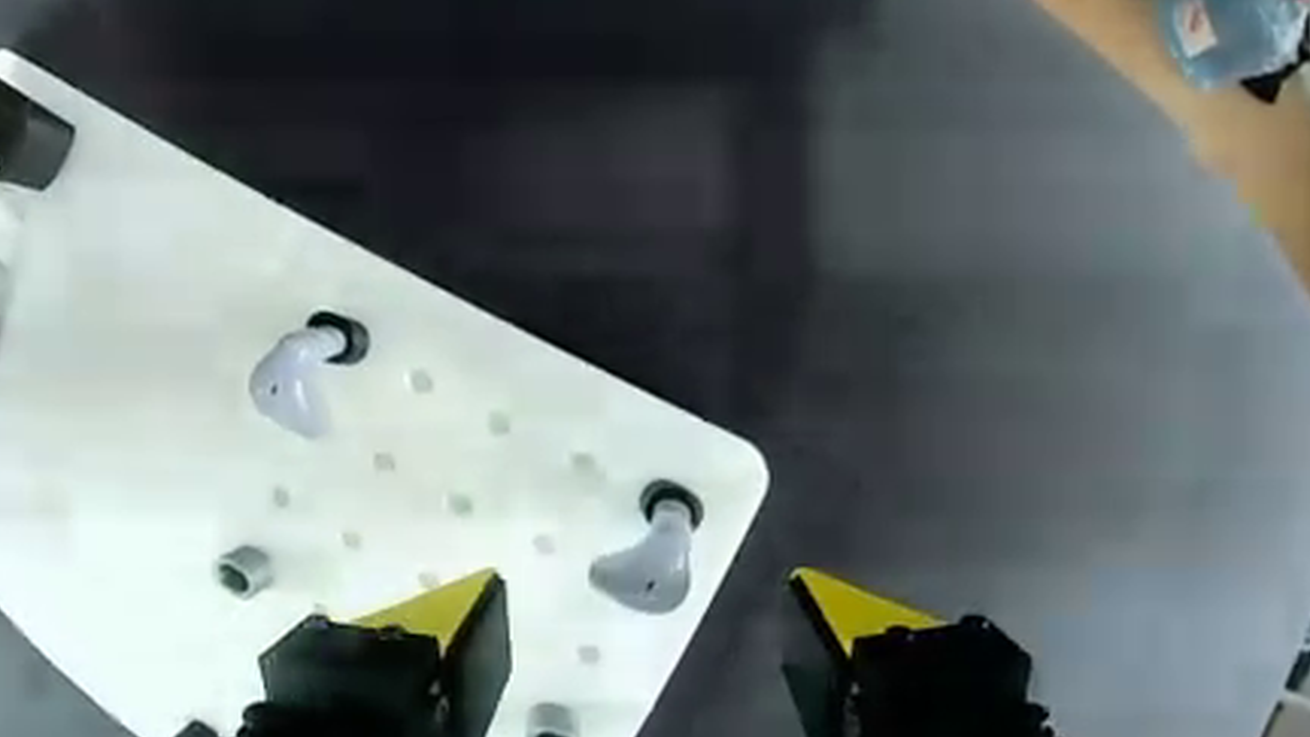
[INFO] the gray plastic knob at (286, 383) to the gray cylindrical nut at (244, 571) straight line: 0.054 meters
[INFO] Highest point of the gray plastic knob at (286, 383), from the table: 0.041 meters
